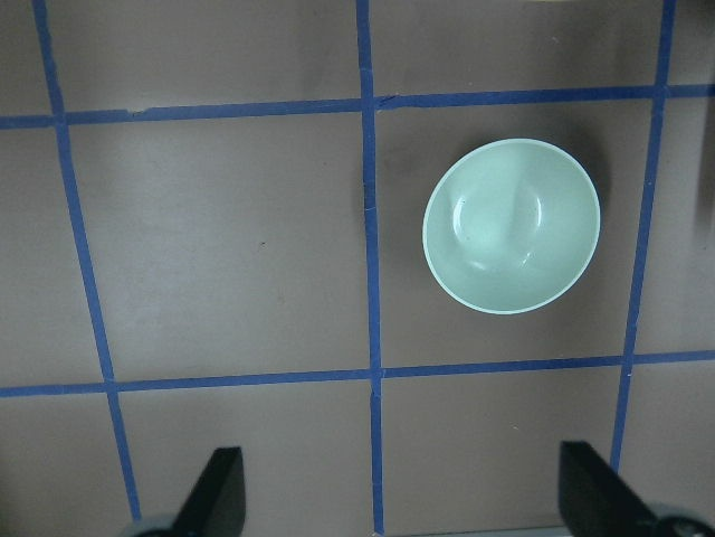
How far do I need to slide sideways to line up with the green bowl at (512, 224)? No need to be exact. Right: 12 centimetres
What up/down adjustment of the end effector, in its own frame, centers it on the green bowl? No need to be exact. Up: 6 centimetres
Along the gripper's pointing direction, would the green bowl lie beyond a 18 centimetres advance? Yes
